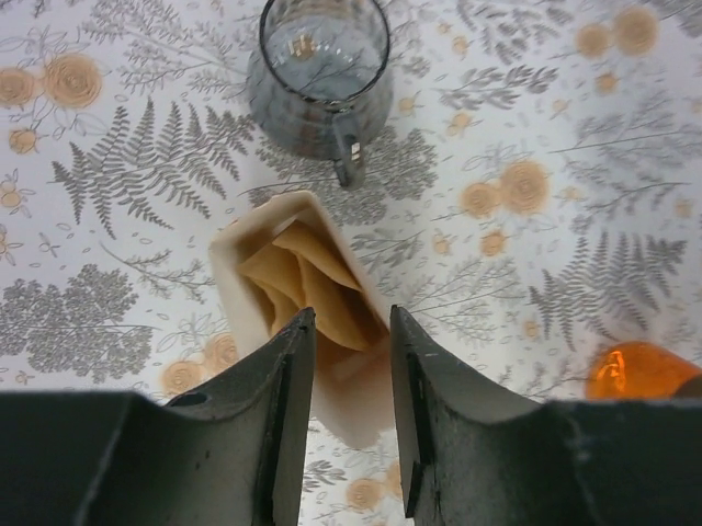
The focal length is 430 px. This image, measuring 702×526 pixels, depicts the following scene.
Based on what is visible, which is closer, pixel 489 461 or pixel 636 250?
pixel 489 461

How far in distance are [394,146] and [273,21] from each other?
133mm

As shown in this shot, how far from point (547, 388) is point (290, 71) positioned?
343mm

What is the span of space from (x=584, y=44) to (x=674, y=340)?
10.88 inches

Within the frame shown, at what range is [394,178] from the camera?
1.150ft

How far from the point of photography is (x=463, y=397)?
76 millimetres

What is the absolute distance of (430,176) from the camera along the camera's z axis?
1.162ft

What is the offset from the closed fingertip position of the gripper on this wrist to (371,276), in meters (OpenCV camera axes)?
(0.013, -0.009, 0.202)

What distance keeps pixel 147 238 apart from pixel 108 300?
5.6cm

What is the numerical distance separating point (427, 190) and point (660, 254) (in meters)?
0.224

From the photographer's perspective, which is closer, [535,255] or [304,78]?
[304,78]

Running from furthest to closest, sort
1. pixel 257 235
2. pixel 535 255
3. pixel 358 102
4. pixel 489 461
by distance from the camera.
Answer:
pixel 535 255
pixel 358 102
pixel 257 235
pixel 489 461

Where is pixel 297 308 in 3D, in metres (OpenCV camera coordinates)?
(-0.034, 0.025, 0.243)

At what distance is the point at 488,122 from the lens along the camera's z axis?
1.177 feet

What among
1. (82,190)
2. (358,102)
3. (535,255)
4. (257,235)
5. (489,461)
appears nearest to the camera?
(489,461)

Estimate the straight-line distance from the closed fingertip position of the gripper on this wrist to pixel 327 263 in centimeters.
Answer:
8.8

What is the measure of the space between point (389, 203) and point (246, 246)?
153 millimetres

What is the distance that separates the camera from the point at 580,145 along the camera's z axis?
0.370m

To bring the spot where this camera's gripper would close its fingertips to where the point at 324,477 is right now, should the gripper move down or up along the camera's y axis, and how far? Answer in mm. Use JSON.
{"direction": "down", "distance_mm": 155}

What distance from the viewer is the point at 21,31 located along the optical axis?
1.024 ft

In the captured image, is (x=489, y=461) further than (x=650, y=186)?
No

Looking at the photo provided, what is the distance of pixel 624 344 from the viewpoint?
0.380 m

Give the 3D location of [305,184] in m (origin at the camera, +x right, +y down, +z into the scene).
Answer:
(-0.041, -0.063, 0.342)

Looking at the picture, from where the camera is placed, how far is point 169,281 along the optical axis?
0.331m

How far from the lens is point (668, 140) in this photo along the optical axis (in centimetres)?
38.0

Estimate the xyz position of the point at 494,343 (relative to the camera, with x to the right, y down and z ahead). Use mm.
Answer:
(116, 68, 366)

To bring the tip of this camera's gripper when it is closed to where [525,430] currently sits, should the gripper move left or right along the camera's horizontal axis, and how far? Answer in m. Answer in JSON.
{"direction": "right", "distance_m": 0.017}
